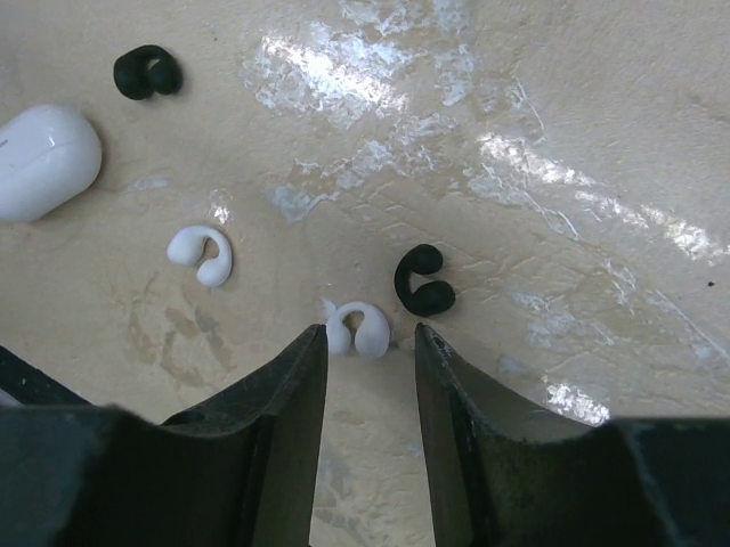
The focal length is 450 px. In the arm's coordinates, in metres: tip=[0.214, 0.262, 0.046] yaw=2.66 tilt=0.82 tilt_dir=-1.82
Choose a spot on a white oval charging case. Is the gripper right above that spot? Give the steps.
White oval charging case: pixel (43, 160)
Going straight down, the gripper lands at: (389, 319)
Offset right in the picture ≈ -0.144 m
Offset up in the picture ≈ 0.066 m
Picture right, in the arm's axes = (cos(yaw), sin(yaw)) = (cos(2.66), sin(2.66)) = (-0.886, 0.463)
Picture up, in the arm's axes = (-sin(yaw), cos(yaw)) = (-0.463, -0.886)
Move = offset right · picture right + offset up · picture up = -0.144 · (-0.886, 0.463) + 0.066 · (-0.463, -0.886) = (0.097, -0.125) m
Target = tip + move = (0.214, 0.262) + (0.097, -0.125) = (0.311, 0.137) m
Length of the move = √(0.097² + (-0.125)²) = 0.158 m
Lined up (within 0.02 m)? 0.158 ≥ 0.02, so no
